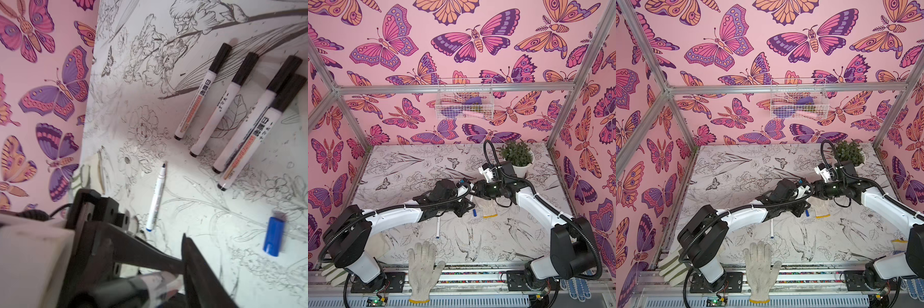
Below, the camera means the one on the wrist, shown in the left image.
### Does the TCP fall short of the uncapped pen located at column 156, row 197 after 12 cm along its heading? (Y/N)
Y

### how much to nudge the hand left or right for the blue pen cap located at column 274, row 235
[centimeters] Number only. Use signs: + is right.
+13.0

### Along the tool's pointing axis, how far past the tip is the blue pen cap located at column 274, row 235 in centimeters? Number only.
6.0

